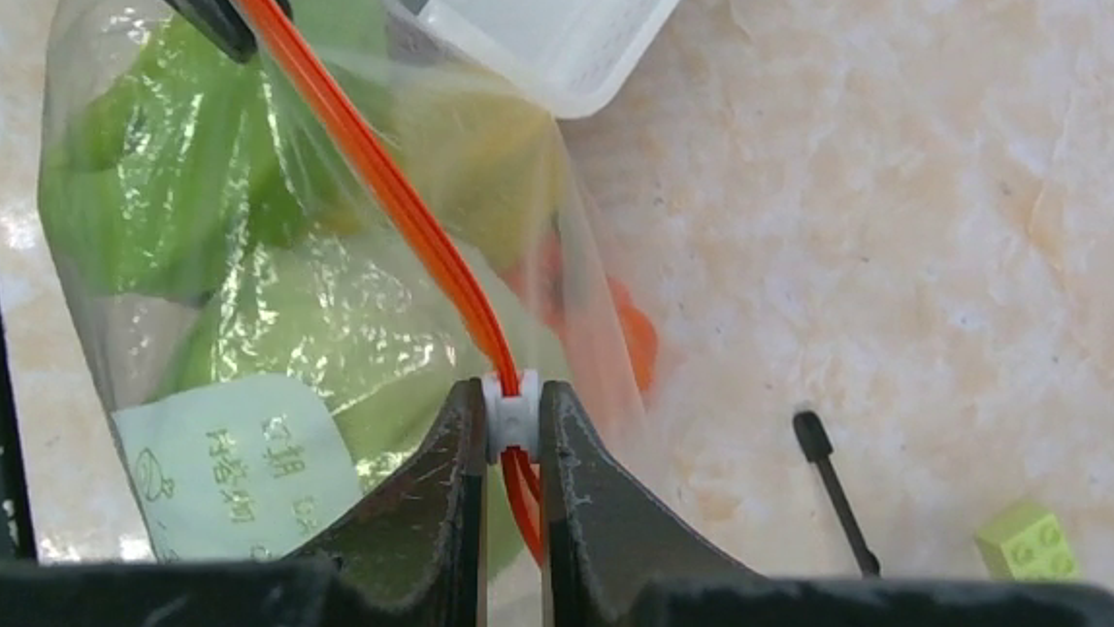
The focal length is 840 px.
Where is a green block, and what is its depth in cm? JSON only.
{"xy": [1025, 554], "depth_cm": 38.3}
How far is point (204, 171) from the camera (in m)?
0.157
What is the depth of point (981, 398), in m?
0.399
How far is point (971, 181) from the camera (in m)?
0.393
